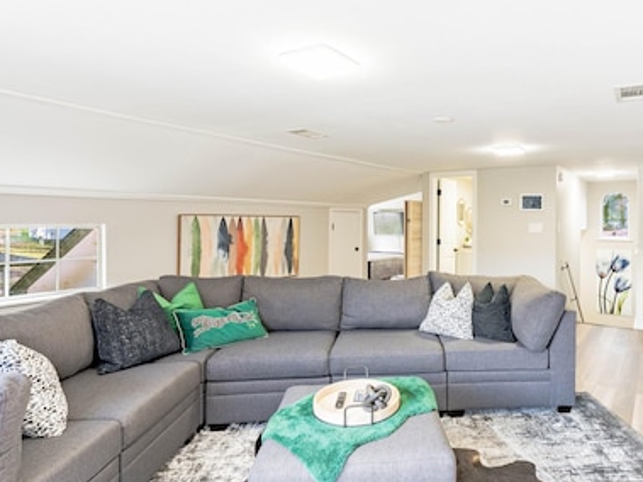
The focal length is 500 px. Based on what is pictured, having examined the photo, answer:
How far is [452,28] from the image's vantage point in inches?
86.8

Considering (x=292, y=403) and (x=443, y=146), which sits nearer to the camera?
(x=292, y=403)

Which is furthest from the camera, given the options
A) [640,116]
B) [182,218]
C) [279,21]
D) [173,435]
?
[182,218]

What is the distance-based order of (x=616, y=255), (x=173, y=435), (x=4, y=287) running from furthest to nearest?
(x=616, y=255) > (x=4, y=287) > (x=173, y=435)

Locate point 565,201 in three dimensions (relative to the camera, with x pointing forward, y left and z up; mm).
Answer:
(6925, -3535, 575)

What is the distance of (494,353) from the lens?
3.29 metres

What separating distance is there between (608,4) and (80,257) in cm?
501

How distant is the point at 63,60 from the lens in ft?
9.50

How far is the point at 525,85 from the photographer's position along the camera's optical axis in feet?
9.70

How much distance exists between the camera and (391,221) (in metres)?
11.6

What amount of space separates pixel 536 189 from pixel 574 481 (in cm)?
480

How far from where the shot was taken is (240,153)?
536 centimetres

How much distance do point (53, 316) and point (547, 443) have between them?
2892 millimetres

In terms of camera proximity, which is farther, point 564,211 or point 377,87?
point 564,211

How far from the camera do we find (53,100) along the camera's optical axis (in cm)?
371

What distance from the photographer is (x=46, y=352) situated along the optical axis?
277 centimetres

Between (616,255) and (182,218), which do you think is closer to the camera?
(182,218)

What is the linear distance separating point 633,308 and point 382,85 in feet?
18.7

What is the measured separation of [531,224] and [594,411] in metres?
3.72

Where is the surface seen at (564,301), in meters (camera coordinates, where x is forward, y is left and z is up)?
(3.28, -1.68, -0.42)

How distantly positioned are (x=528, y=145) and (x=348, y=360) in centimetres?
304

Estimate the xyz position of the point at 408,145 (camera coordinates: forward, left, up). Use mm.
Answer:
(5106, -899, 954)

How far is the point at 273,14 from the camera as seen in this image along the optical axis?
2.19 m
